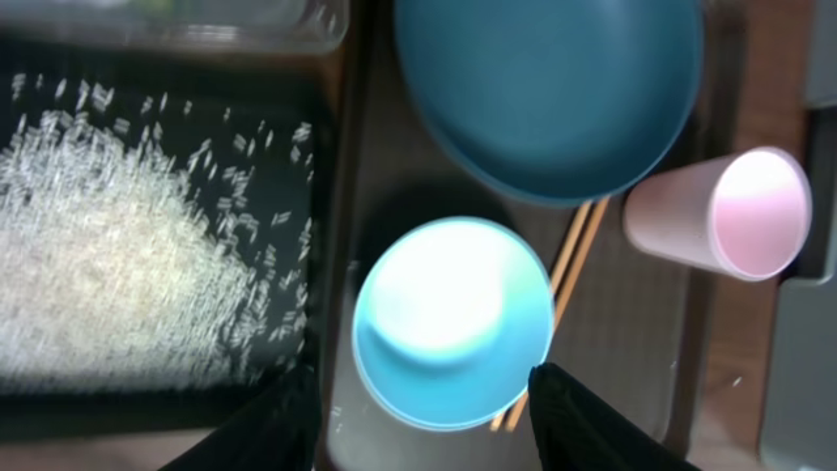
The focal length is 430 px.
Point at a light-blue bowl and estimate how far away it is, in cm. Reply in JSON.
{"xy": [451, 327], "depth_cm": 28.8}
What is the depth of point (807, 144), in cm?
36.9
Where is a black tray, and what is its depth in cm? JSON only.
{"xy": [277, 96], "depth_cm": 25.2}
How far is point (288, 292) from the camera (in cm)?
26.0
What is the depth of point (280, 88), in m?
0.25
